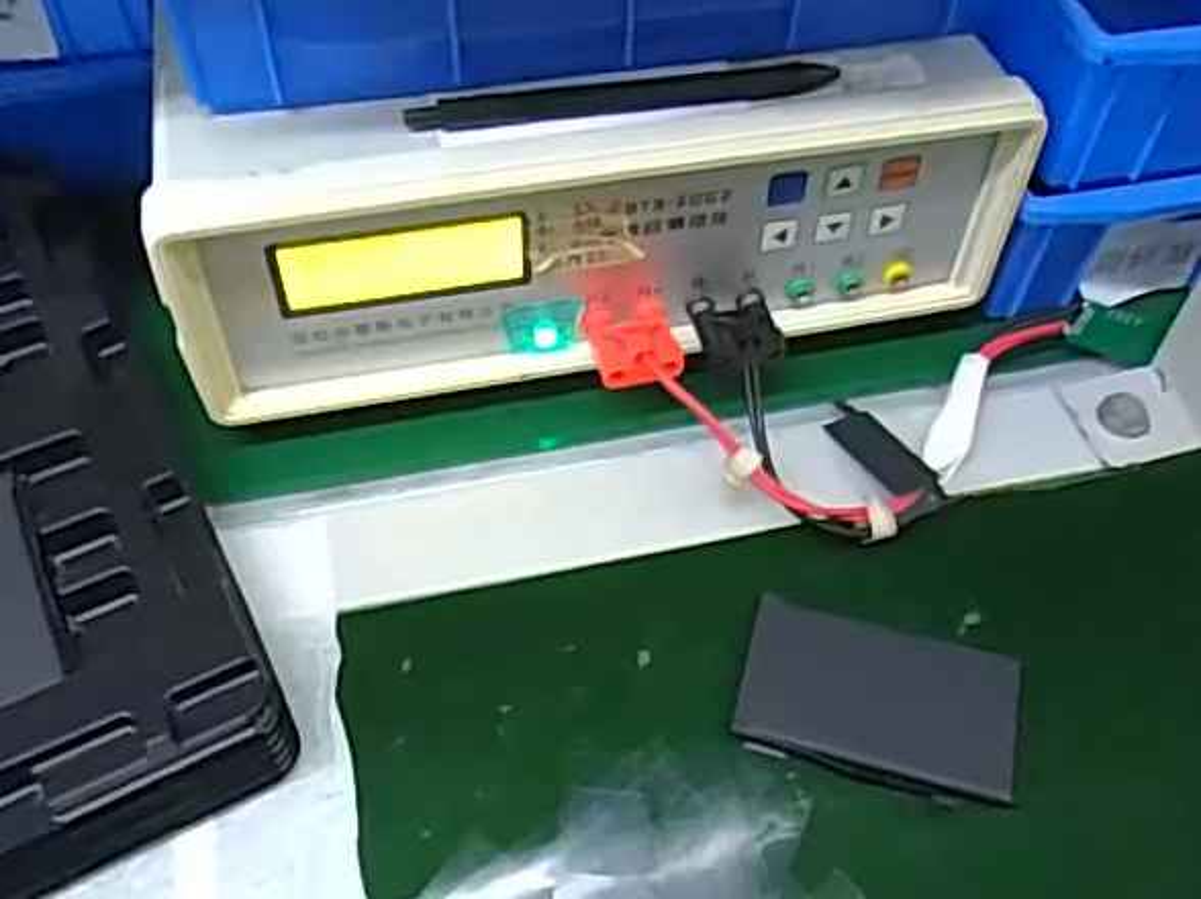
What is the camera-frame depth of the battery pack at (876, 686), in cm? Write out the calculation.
Edges: (744, 663), (1018, 734)
True span across the view ≈ 8.5 cm
Span in the image = √((1018 − 744)² + (734 − 663)²) = 283 px
Focal length ≈ 1170 px
Distance from the camera = focal length × true span / span in the image = 1170 × 8.5 / 283 = 35.1 cm
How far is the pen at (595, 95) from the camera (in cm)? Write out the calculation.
Edges: (404, 119), (840, 72)
True span across the view ≈ 14.1 cm
Span in the image = √((840 − 404)² + (119 − 72)²) = 439 px
Distance from the camera = focal length × true span / span in the image = 1170 × 14.1 / 439 = 37.6 cm
